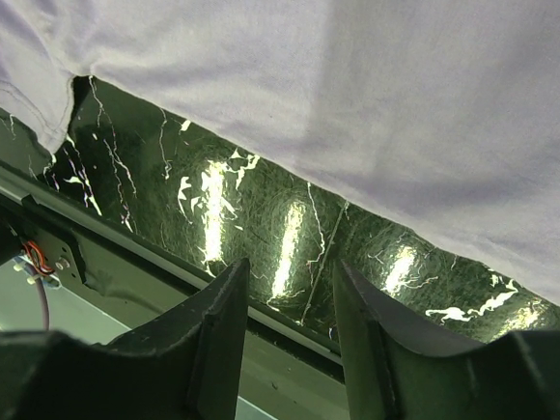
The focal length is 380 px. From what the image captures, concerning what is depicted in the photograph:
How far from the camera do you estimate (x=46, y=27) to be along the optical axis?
0.224 metres

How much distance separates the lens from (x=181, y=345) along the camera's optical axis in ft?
0.224

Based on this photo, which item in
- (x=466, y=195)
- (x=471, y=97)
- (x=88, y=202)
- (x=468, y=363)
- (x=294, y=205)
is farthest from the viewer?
(x=88, y=202)

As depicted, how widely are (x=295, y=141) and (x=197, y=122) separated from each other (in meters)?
0.059

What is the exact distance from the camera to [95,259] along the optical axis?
372 millimetres

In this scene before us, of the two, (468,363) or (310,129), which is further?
(310,129)

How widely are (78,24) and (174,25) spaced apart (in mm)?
68

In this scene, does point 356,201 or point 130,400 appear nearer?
point 130,400

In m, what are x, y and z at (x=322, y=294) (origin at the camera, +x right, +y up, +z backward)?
(0.028, -0.054, -0.240)

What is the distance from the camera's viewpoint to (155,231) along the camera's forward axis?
296mm

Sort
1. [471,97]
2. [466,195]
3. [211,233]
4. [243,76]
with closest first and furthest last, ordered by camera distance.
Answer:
[471,97] → [466,195] → [243,76] → [211,233]

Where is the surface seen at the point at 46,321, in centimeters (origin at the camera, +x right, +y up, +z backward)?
(-32.0, -15.3, -52.4)

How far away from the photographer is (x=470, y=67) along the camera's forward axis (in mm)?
132

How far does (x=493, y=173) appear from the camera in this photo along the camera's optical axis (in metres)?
0.148

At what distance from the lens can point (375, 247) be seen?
19.9cm

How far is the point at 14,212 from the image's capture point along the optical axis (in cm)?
38.4

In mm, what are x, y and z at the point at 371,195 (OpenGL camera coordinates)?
(44, 7, -179)

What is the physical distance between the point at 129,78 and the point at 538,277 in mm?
228

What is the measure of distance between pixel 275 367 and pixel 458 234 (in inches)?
8.34

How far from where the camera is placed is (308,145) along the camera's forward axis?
0.595 feet

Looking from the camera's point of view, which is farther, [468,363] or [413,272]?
[413,272]

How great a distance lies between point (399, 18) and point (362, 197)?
78mm
